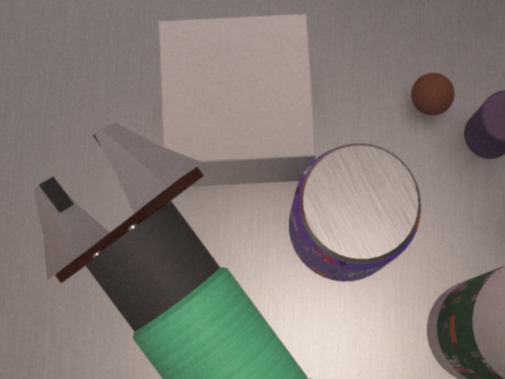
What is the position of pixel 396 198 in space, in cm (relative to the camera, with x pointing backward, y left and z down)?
(-60.3, -9.2, 0.6)

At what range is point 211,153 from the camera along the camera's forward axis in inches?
25.06

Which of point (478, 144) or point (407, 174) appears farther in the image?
point (478, 144)

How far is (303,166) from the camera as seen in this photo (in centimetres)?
66.8

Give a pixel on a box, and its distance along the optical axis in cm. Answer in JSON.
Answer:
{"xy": [238, 96], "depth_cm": 64.4}

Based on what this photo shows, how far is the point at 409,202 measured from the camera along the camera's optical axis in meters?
0.603

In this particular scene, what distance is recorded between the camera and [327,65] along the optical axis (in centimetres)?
74.0

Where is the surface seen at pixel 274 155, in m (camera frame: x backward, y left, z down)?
(-0.636, -0.015, -0.023)

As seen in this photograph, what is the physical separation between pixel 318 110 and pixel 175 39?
13.9cm

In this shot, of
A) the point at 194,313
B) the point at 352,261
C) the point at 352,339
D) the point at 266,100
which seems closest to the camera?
the point at 194,313

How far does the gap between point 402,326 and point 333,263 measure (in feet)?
0.392

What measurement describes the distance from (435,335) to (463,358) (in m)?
0.066

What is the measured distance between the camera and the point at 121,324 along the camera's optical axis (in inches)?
27.72

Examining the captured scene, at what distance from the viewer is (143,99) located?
73.5cm

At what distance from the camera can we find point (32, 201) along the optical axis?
0.721 metres

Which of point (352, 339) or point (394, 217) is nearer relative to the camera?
point (394, 217)

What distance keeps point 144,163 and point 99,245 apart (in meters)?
0.065

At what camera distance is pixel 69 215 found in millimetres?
531
